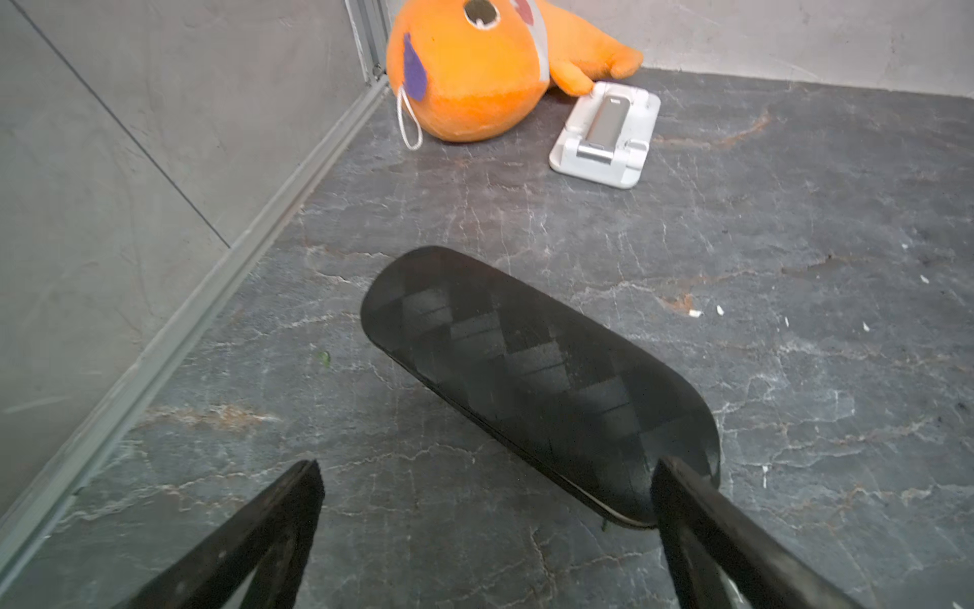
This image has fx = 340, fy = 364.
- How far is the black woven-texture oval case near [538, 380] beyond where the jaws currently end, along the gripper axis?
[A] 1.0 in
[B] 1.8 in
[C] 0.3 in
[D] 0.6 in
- B
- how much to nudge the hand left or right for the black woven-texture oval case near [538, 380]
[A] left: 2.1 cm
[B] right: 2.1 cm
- B
